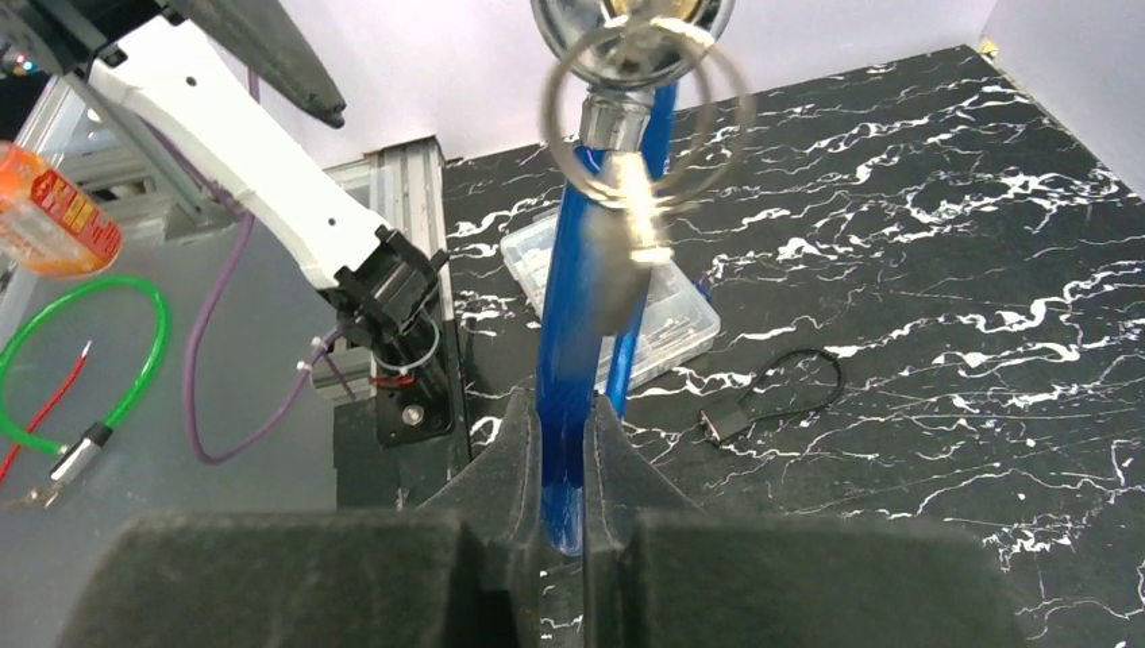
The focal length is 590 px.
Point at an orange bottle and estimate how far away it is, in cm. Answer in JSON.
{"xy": [61, 236], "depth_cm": 64.3}
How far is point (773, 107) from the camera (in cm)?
72.7
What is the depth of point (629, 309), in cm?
10.7
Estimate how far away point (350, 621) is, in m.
0.030
